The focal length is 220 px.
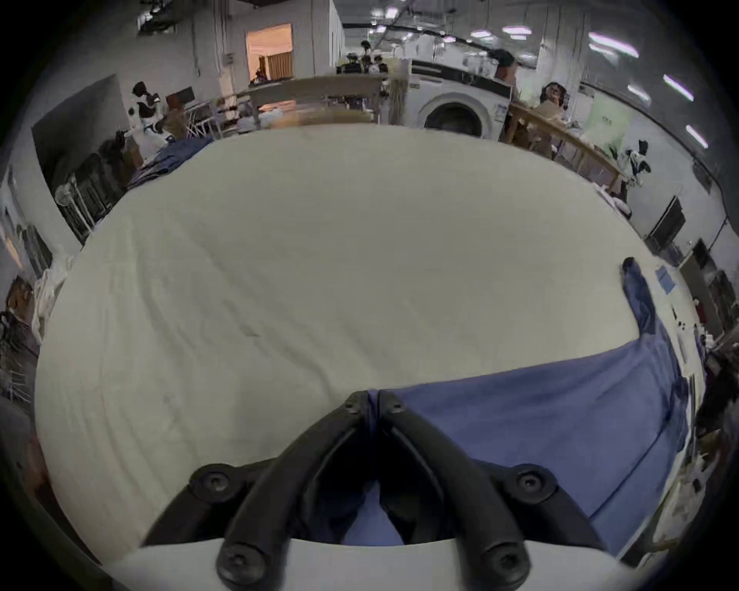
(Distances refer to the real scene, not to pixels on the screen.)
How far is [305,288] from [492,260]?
7.87 inches

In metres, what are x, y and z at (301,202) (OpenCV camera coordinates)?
(-0.088, -0.120, 0.258)

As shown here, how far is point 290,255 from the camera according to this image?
205 mm

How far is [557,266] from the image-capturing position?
0.744 ft

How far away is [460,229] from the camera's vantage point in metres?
0.245

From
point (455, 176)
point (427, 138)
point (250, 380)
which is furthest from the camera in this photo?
point (427, 138)

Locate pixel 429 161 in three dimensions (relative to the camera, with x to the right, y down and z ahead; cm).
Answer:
(11.9, -26.9, 37.4)

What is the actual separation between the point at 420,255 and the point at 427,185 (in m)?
0.162

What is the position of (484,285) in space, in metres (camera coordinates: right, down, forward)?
(0.113, -0.010, 0.198)

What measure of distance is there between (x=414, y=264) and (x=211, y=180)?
1.362 feet

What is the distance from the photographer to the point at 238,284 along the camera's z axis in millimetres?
183

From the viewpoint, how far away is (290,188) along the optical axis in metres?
0.281

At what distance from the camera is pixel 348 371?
14.8cm

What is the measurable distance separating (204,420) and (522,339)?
0.272 m

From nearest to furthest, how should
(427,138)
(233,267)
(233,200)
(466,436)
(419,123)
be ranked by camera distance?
(466,436) < (233,267) < (233,200) < (427,138) < (419,123)

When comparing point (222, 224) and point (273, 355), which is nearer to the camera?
point (273, 355)

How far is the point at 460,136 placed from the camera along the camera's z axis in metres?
0.560

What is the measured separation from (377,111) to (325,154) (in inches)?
43.60

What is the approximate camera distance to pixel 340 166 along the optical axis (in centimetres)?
33.0

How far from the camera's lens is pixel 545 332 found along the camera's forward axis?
0.561 feet

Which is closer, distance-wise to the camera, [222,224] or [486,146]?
[222,224]

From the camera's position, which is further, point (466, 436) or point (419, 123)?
point (419, 123)

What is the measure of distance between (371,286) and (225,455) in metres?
0.179
